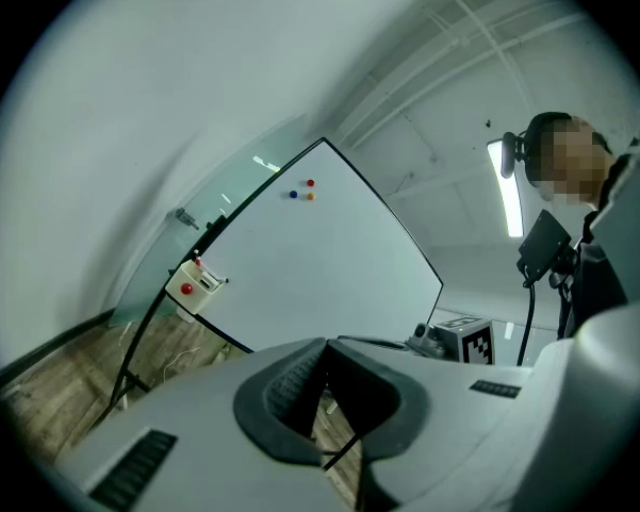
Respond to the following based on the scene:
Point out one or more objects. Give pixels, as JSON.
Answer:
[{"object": "headset", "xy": [534, 147]}]

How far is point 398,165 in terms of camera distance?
90.46 inches

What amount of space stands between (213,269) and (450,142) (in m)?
2.722

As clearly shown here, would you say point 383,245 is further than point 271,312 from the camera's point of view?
Yes

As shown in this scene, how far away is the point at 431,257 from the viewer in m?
3.198

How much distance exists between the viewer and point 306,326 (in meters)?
0.575

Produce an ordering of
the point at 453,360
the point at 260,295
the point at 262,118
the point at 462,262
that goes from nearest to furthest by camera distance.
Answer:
the point at 453,360 → the point at 260,295 → the point at 262,118 → the point at 462,262

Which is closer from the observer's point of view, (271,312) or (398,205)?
(271,312)

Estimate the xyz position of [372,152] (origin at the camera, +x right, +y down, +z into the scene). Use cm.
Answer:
(87.8, -177.8, 240.3)

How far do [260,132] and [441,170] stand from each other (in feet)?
8.005

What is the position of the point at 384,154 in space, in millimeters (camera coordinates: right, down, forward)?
(1060, -1686, 2294)

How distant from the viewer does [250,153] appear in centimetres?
115.7

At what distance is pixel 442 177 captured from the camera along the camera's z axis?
1.832 meters

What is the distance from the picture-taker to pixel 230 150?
92.2cm

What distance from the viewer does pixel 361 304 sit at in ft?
2.204

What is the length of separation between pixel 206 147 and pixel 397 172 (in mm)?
2761

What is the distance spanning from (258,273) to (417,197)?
306.1cm

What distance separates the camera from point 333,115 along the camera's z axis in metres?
2.087
